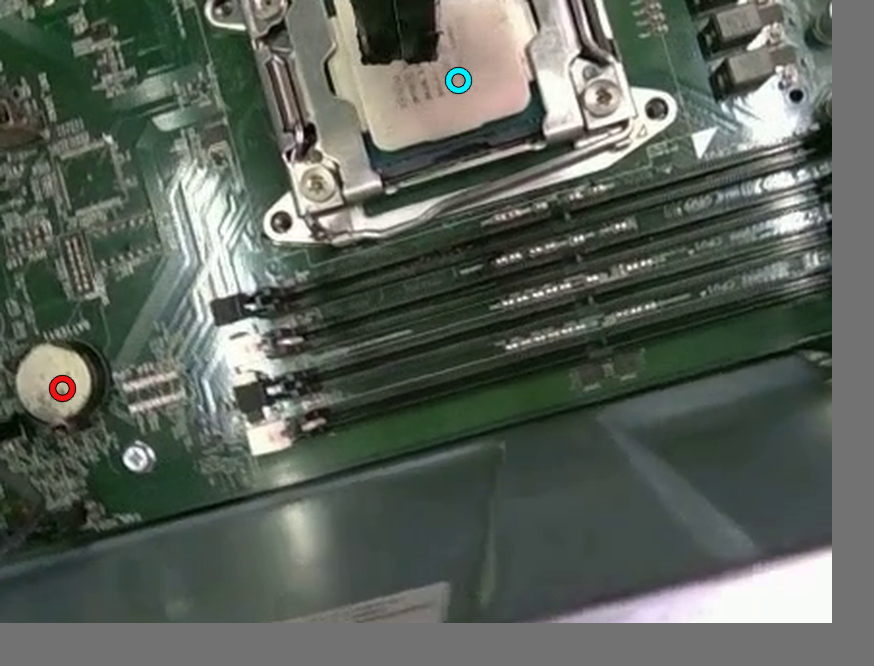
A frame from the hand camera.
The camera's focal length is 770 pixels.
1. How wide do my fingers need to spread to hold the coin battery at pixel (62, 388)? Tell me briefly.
The estimated width of the coin battery at pixel (62, 388) is 2.3 centimeters.
